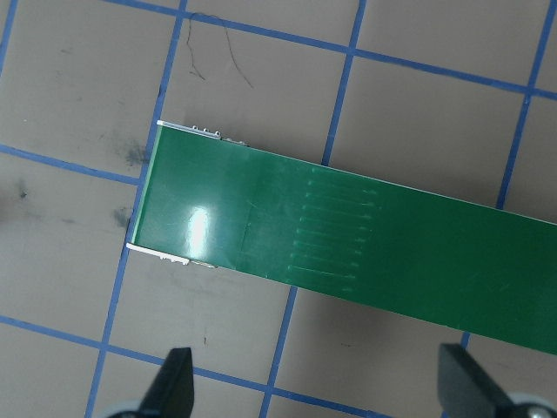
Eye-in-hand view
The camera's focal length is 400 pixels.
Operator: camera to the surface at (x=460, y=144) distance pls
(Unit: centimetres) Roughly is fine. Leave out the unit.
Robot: 55
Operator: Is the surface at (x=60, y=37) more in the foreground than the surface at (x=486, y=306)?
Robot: no
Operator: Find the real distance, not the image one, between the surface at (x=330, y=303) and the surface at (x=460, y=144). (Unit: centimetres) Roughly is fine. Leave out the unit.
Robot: 28
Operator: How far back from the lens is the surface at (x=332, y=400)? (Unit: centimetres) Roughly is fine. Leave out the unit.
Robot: 56
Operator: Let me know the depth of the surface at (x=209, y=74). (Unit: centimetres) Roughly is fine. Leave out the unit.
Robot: 56
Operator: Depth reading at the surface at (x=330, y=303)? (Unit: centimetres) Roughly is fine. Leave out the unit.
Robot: 55
